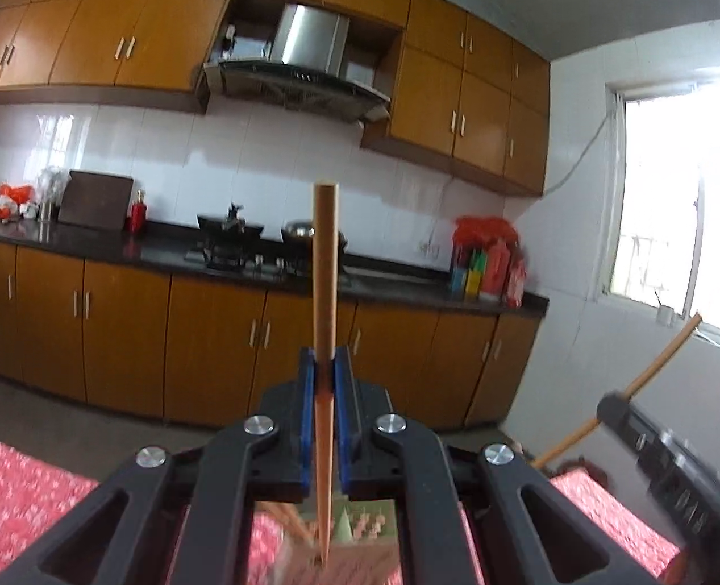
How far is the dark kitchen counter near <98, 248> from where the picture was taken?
Along the camera's viewing axis, the dark kitchen counter near <98, 248> is 1.08m out.
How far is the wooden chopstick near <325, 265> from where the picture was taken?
Judging by eye, the wooden chopstick near <325, 265> is 0.10m from the camera.
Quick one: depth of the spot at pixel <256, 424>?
From where the picture was taken, the spot at pixel <256, 424> is about 0.07m away.
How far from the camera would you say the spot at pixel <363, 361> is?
The spot at pixel <363, 361> lies at roughly 1.48m from the camera.
